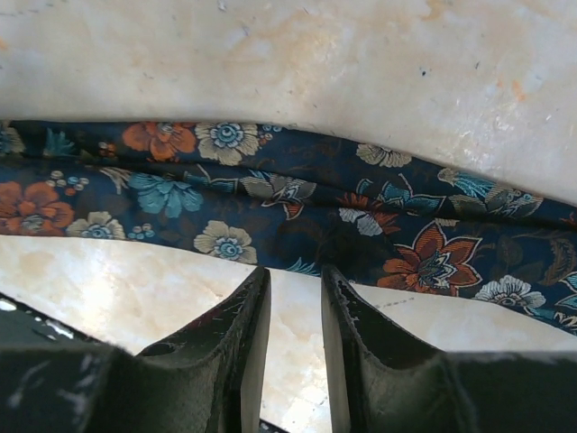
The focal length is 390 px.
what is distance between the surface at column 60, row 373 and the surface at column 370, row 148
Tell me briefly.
Somewhere around 12 centimeters.

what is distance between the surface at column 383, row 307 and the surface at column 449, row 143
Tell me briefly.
Somewhere around 7 centimeters.

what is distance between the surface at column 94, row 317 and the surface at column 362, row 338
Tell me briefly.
Somewhere around 17 centimeters.

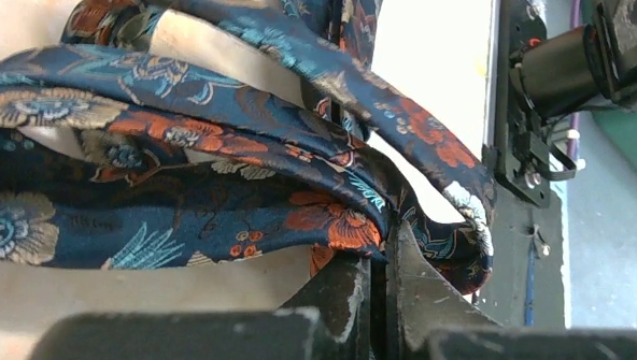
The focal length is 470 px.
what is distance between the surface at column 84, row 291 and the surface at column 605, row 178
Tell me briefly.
Somewhere around 49 centimeters.

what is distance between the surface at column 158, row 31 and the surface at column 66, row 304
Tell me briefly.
Somewhere around 10 centimeters.

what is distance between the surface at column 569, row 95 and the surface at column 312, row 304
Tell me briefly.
Somewhere around 31 centimeters.

